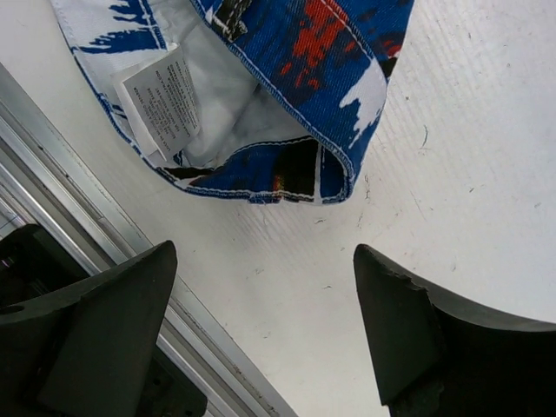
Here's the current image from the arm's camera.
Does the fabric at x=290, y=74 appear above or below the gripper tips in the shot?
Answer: Above
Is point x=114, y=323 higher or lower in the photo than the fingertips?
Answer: Lower
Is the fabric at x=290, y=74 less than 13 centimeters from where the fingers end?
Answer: Yes
